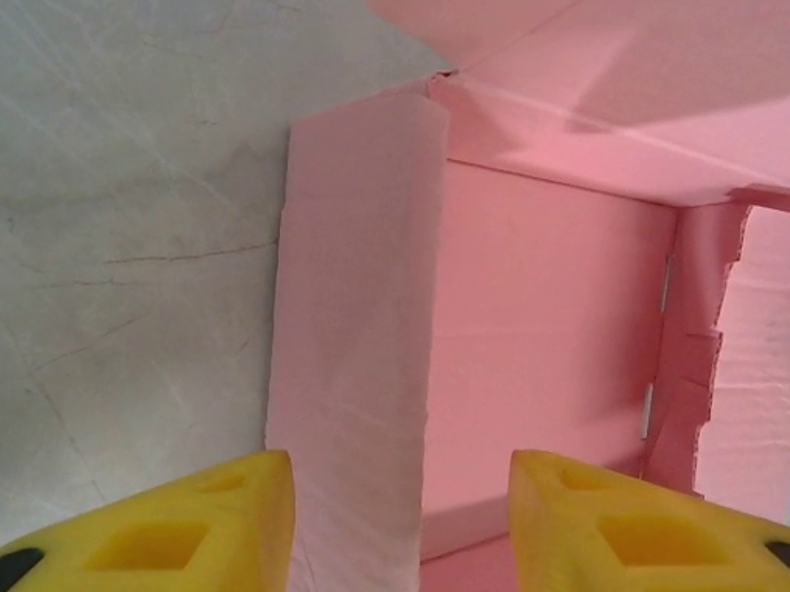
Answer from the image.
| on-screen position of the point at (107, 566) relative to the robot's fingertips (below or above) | below |
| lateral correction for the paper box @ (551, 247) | right |
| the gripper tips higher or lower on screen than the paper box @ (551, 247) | lower |
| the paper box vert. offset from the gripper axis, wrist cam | up 0.003 m |
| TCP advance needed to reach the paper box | 0.077 m |
